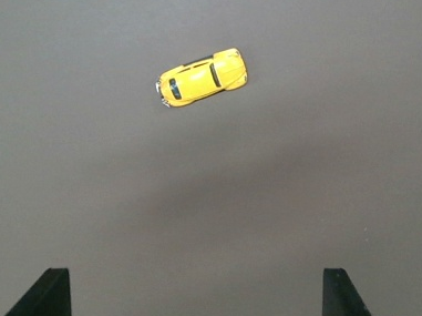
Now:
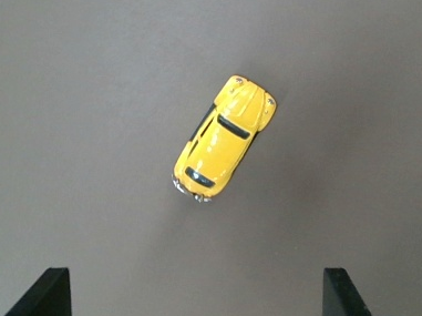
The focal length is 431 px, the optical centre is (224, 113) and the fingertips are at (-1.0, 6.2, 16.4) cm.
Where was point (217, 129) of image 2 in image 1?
[205, 70]
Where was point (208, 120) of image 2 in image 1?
[202, 62]
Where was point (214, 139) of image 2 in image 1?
[199, 74]
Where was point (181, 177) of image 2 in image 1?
[163, 82]
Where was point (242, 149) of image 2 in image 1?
[211, 90]
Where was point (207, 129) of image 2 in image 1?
[199, 66]
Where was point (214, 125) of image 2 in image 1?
[205, 67]
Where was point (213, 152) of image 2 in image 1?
[194, 81]
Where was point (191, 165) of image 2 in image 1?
[175, 78]
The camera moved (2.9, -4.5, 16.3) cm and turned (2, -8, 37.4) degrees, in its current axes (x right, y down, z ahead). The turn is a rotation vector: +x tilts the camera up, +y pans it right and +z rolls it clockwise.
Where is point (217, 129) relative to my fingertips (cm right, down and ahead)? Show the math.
Same point in image 1: (205, 70)
Lens distortion: small
Without the rotation = (205, 70) rotated by (-2, 8, -37.4) degrees = (244, 86)
Parallax in y = 86 − 129 = -43 px
Pixels from centre = 86 − 113 = -27 px
Depth = (focal length × move down − pixels from centre × move ahead) ÷ parallax = (431 × (-4.5) − (-27) × 16.3) ÷ (-43) = (-1939.5 − (-440.1)) ÷ (-43) = -1499.4 ÷ (-43) = 34.9 cm
Right of the camera = (x − centre x) × depth ÷ focal length = (217 − 224) × 34.9 ÷ 431 = -0.6 cm
Down from the camera = (y − centre y) × depth ÷ focal length = (129 − 113) × 34.9 ÷ 431 = 1.3 cm
Offset = (right, down, depth) − fingertips = (-0.6, 1.3, 34.9) − (-1.0, 6.2, 16.4) = (0.4, -4.9, 18.5) cm
Between the fingers? no
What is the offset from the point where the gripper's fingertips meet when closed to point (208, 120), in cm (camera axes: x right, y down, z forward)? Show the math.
Same point in image 1: (202, 62)
Lens distortion: small
Without the rotation = (202, 62) rotated by (-2, 8, -37.4) degrees = (236, 81)
Parallax in y = 81 − 120 = -39 px
Pixels from centre = 81 − 113 = -32 px
Depth = (focal length × move down − pixels from centre × move ahead) ÷ parallax = (431 × (-4.5) − (-32) × 16.3) ÷ (-39) = (-1939.5 − (-521.6)) ÷ (-39) = -1417.9 ÷ (-39) = 36.4 cm
Right of the camera = (x − centre x) × depth ÷ focal length = (208 − 224) × 36.4 ÷ 431 = -1.4 cm
Down from the camera = (y − centre y) × depth ÷ focal length = (120 − 113) × 36.4 ÷ 431 = 0.6 cm
Offset = (right, down, depth) − fingertips = (-1.4, 0.6, 36.4) − (-1.0, 6.2, 16.4) = (-0.4, -5.6, 20.0) cm
Between the fingers? no
